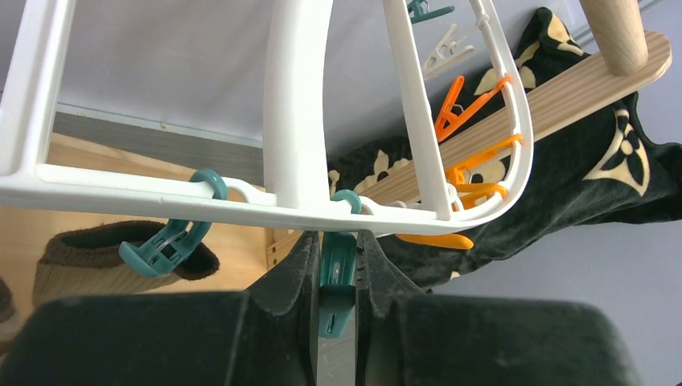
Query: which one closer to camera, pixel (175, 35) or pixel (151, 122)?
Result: Pixel (175, 35)
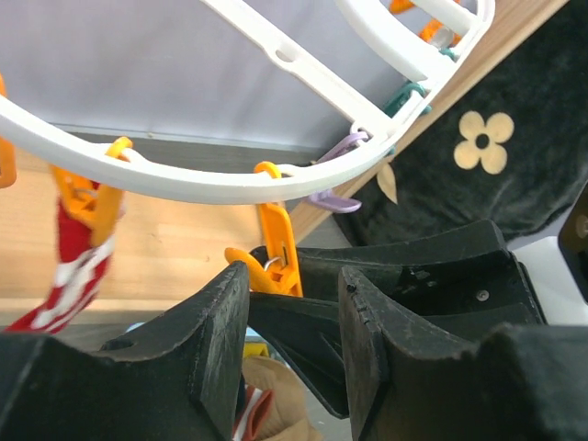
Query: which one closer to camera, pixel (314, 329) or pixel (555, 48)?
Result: Pixel (314, 329)
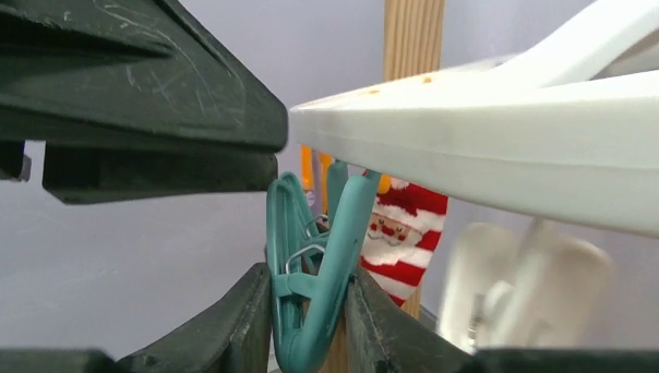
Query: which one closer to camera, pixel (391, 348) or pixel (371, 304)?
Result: Pixel (391, 348)
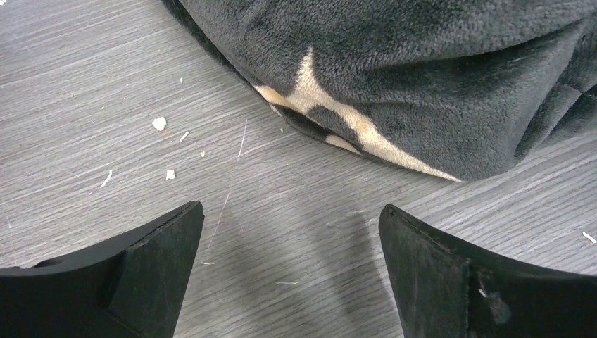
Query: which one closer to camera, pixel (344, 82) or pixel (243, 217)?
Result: Pixel (344, 82)
